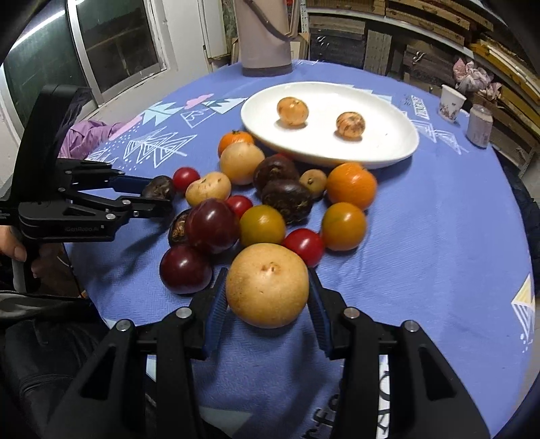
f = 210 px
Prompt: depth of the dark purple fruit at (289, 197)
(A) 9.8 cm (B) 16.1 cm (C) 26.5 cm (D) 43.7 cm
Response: (B) 16.1 cm

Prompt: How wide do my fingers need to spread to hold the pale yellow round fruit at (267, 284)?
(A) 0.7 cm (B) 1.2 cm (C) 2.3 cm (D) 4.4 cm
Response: (D) 4.4 cm

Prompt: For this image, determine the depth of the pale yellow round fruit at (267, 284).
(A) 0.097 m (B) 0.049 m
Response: (A) 0.097 m

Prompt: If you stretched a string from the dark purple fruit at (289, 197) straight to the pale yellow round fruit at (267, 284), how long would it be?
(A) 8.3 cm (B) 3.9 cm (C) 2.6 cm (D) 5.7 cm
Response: (A) 8.3 cm

